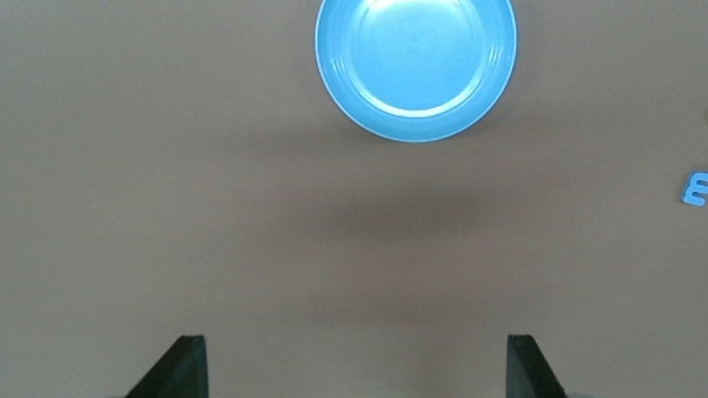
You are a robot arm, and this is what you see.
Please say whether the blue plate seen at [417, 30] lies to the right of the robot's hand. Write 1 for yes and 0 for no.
1

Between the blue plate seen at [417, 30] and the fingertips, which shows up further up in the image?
the blue plate seen at [417, 30]

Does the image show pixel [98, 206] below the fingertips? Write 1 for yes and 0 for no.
0

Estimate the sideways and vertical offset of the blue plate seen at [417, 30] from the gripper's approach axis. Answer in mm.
37 right; 155 up

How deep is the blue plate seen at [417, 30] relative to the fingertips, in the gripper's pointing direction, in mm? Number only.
364

